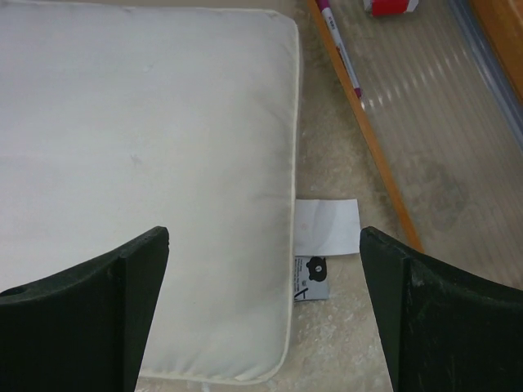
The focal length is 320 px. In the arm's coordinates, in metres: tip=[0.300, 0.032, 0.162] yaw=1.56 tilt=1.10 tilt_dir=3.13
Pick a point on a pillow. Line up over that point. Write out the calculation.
Pillow: pixel (140, 163)
Where the gripper would land: (264, 245)
Error right in the image ~ -0.083 m
Error up in the image ~ 0.053 m
Image right, in the arm's axes = (cos(yaw), sin(yaw)) = (cos(1.56), sin(1.56)) = (0.011, 1.000)
Image up, in the arm's axes = (-sin(yaw), cos(yaw)) = (-1.000, 0.011)
Move = error right * image right + error up * image up = -0.083 * (0.011, 1.000) + 0.053 * (-1.000, 0.011) = (-0.054, -0.082) m
Goal = tip + move = (0.300, 0.032) + (-0.054, -0.082) = (0.246, -0.050) m
Length of the move = sqrt((-0.054)**2 + (-0.082)**2) = 0.098 m
Lined up already (within 0.02 m)? 0.098 >= 0.02, so no
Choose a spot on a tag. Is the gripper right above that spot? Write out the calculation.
Tag: pixel (327, 228)
Where the gripper would land: (264, 245)
Error right in the image ~ 0.058 m
Error up in the image ~ 0.020 m
Image right, in the arm's axes = (cos(yaw), sin(yaw)) = (cos(1.56), sin(1.56)) = (0.011, 1.000)
Image up, in the arm's axes = (-sin(yaw), cos(yaw)) = (-1.000, 0.011)
Move = error right * image right + error up * image up = 0.058 * (0.011, 1.000) + 0.020 * (-1.000, 0.011) = (-0.019, 0.058) m
Goal = tip + move = (0.300, 0.032) + (-0.019, 0.058) = (0.281, 0.090) m
Length of the move = sqrt((-0.019)**2 + 0.058**2) = 0.061 m
Lined up (within 0.02 m)? 0.061 >= 0.02, so no
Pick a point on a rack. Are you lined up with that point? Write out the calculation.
Rack: pixel (425, 122)
Where the gripper would land: (264, 245)
Error right in the image ~ 0.164 m
Error up in the image ~ 0.128 m
Image right, in the arm's axes = (cos(yaw), sin(yaw)) = (cos(1.56), sin(1.56)) = (0.011, 1.000)
Image up, in the arm's axes = (-sin(yaw), cos(yaw)) = (-1.000, 0.011)
Move = error right * image right + error up * image up = 0.164 * (0.011, 1.000) + 0.128 * (-1.000, 0.011) = (-0.126, 0.165) m
Goal = tip + move = (0.300, 0.032) + (-0.126, 0.165) = (0.174, 0.197) m
Length of the move = sqrt((-0.126)**2 + 0.165**2) = 0.208 m
Lined up (within 0.02 m)? 0.208 >= 0.02, so no
